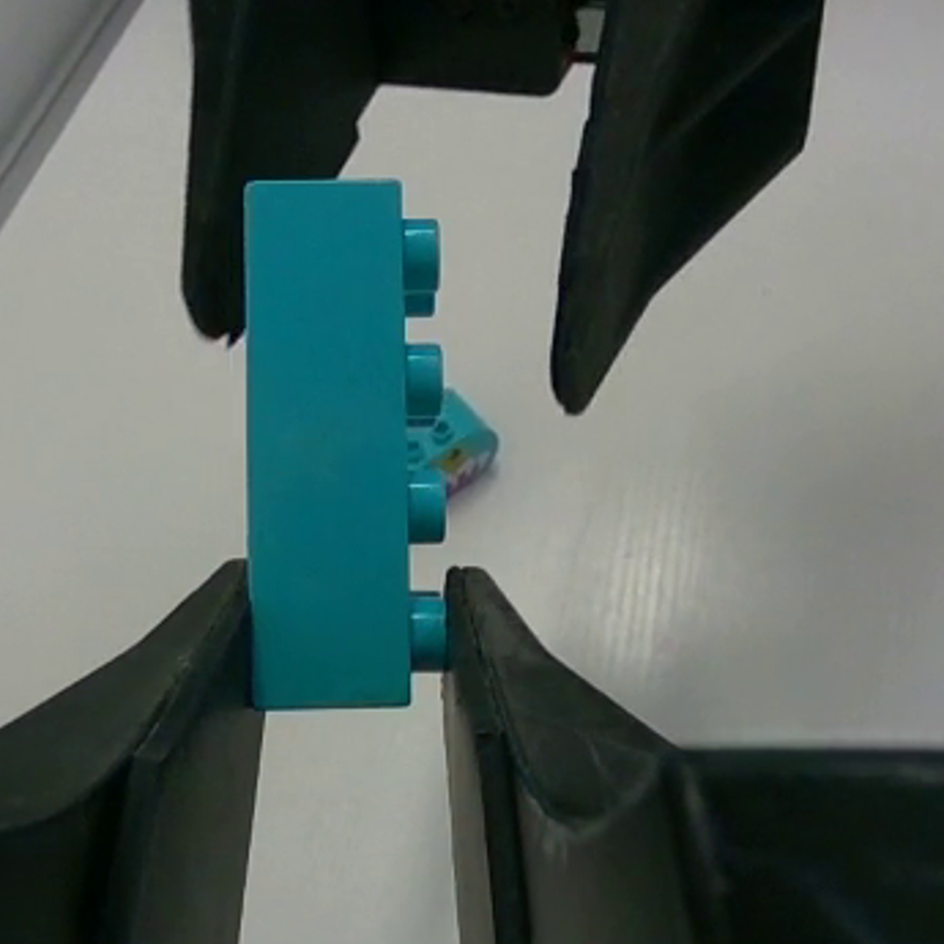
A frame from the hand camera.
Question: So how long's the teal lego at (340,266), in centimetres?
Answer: 6.2cm, roughly.

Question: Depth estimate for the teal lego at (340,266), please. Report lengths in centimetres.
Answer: Around 12.8cm.

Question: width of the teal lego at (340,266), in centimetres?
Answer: Probably around 1.8cm.

